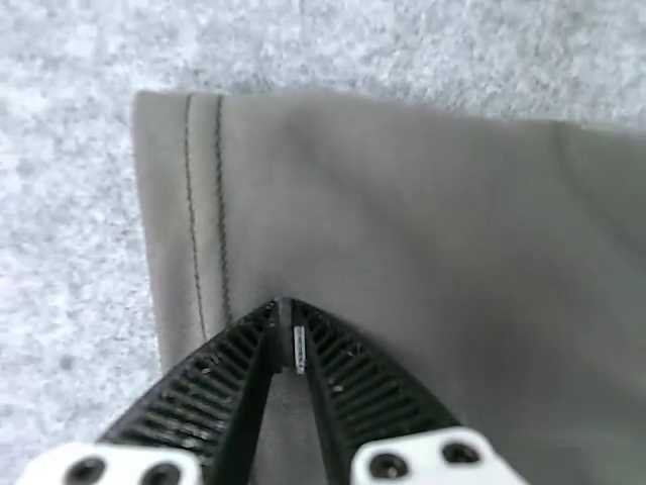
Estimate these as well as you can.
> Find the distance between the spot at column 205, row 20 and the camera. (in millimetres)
Approx. 125 millimetres
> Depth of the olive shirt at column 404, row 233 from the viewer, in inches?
Approx. 4.8 inches
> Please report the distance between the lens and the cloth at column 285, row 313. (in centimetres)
Approx. 12.2 centimetres
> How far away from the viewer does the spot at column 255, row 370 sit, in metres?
Approx. 0.103 metres
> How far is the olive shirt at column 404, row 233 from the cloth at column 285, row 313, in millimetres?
Approx. 38 millimetres
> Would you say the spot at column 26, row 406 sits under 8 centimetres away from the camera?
No
